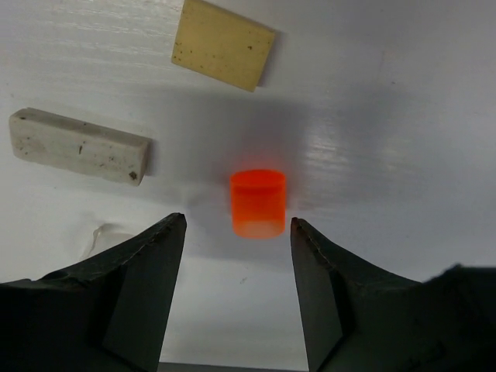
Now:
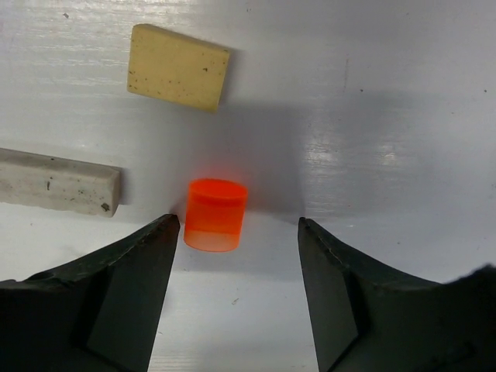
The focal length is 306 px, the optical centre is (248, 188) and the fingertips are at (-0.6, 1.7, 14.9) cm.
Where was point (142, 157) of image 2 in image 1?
[172, 131]
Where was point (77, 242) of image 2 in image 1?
[100, 210]
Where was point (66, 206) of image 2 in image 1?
[95, 171]
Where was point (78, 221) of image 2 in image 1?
[104, 187]
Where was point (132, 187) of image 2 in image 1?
[159, 159]
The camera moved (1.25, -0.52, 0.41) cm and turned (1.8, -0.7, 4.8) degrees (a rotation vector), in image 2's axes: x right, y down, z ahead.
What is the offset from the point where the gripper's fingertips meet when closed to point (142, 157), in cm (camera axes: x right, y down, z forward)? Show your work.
Match in image 1: (172, 131)
Lens distortion: small
Corrected for the turn = (172, 131) rotated by (-1.8, 0.7, -4.8) degrees = (172, 147)
Disparity in x = 172 - 142 = 30 px
Pixels from centre = 172 - 248 = -76 px
Depth = (focal length × move right - pixels from centre × move ahead) / disparity = (306 × 1.25 - (-76) × 0.41) / 30 = (382.5 - (-31.16)) / 30 = 413.66 / 30 = 13.8 cm
Right of the camera = (x - centre x) × depth / focal length = (142 - 248) × 13.8 / 306 = -4.8 cm
Down from the camera = (y - centre y) × depth / focal length = (157 - 188) × 13.8 / 306 = -1.4 cm
Offset = (right, down, depth) - fingertips = (-4.8, -1.4, 13.8) - (-0.6, 1.7, 14.9) = (-4.2, -3.1, -1.1) cm
Would closing now pinch that exact spot? no
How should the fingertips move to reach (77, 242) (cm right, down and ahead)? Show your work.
Match in image 1: (100, 210)
Lens distortion: small
Corrected for the turn = (100, 210) rotated by (-1.8, 0.7, -4.8) degrees = (107, 232)
Disparity in x = 107 - 77 = 30 px
Pixels from centre = 107 - 248 = -141 px
Depth = (focal length × move right - pixels from centre × move ahead) / disparity = (306 × 1.25 - (-141) × 0.41) / 30 = (382.5 - (-57.81)) / 30 = 440.31 / 30 = 14.7 cm
Right of the camera = (x - centre x) × depth / focal length = (77 - 248) × 14.7 / 306 = -8.2 cm
Down from the camera = (y - centre y) × depth / focal length = (242 - 188) × 14.7 / 306 = 2.6 cm
Offset = (right, down, depth) - fingertips = (-8.2, 2.6, 14.7) - (-0.6, 1.7, 14.9) = (-7.6, 0.9, -0.2) cm
Would closing now pinch that exact spot? no
